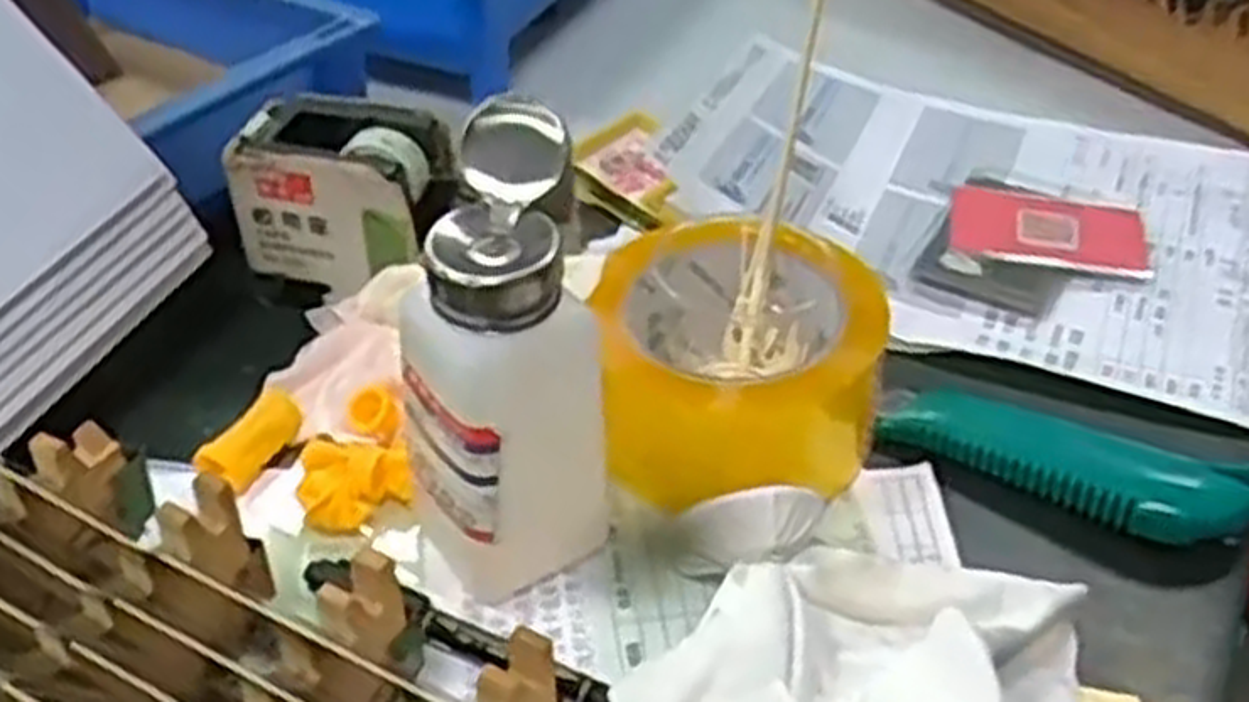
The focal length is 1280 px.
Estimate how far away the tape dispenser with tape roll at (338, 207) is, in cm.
53.5
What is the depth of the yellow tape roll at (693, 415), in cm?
47.6
